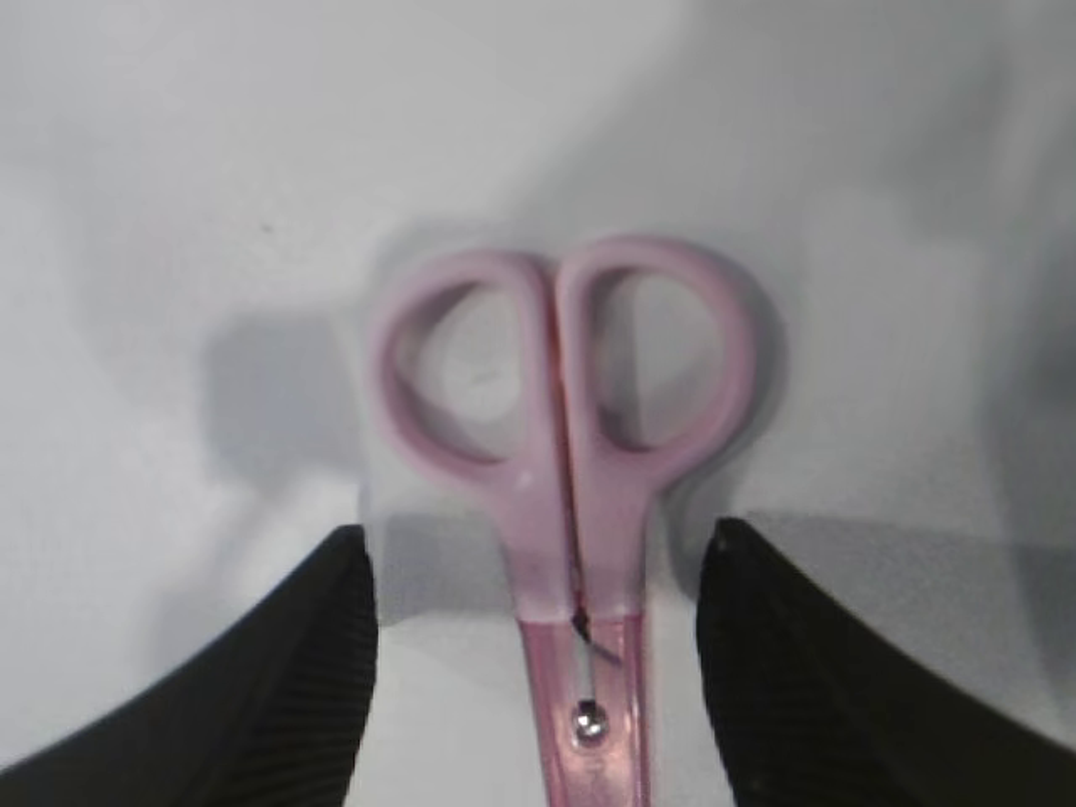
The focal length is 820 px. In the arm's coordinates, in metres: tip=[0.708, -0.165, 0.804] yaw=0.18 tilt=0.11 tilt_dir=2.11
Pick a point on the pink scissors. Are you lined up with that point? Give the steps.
Pink scissors: pixel (569, 496)
Where the gripper would land: (533, 544)
Offset right in the image ≈ 0.004 m
Offset up in the image ≈ 0.007 m
Image right, in the arm's axes = (cos(yaw), sin(yaw)) = (cos(0.18), sin(0.18)) = (0.984, 0.179)
Image up, in the arm's axes = (-sin(yaw), cos(yaw)) = (-0.179, 0.984)
Move = offset right * image right + offset up * image up = 0.004 * (0.984, 0.179) + 0.007 * (-0.179, 0.984) = (0.003, 0.008) m
Goal = tip + move = (0.708, -0.165) + (0.003, 0.008) = (0.711, -0.157) m
Length of the move = sqrt(0.003^2 + 0.008^2) = 0.009 m
Lined up (within 0.02 m)? 0.009 < 0.02, so yes
